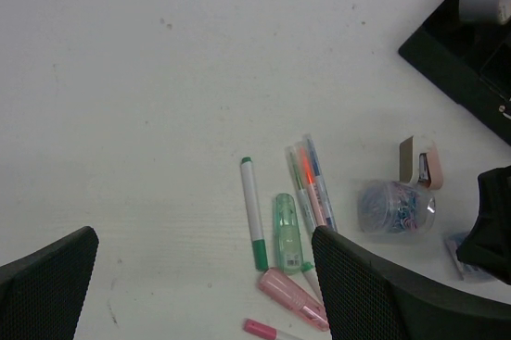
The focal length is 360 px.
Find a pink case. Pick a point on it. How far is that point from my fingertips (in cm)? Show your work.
Where the fingertips would meet: at (200, 253), depth ~ 14.8 cm
Pink case: at (274, 283), depth ~ 36.0 cm
Forward = object depth - fingertip depth = 36.0 - 14.8 = 21.2 cm
Right of the fingertips ~ 6.3 cm
Down from the fingertips ~ 6.6 cm
Total distance = sqrt(forward**2 + right**2 + down**2) = sqrt(21.2**2 + 6.3**2 + 6.6**2) = 23.1 cm
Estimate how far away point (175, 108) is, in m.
0.410
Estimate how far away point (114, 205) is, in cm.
37.1
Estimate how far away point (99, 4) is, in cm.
43.5
